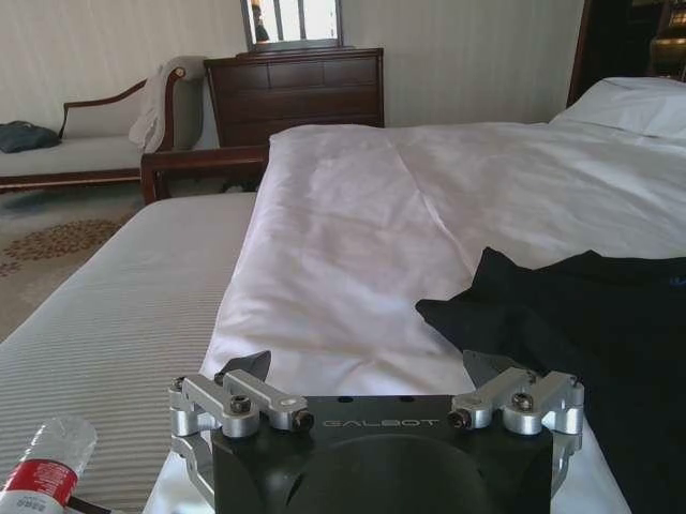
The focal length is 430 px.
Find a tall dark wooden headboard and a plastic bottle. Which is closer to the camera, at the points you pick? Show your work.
Tall dark wooden headboard: pixel (265, 93), depth ≈ 278.9 cm
Plastic bottle: pixel (39, 487), depth ≈ 42.0 cm
Depths: 42.0 < 278.9
Closer: plastic bottle
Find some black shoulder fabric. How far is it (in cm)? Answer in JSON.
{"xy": [592, 316], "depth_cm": 43.4}
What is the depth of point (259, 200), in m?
1.031
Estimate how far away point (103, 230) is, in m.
2.486
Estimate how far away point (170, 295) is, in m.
0.859
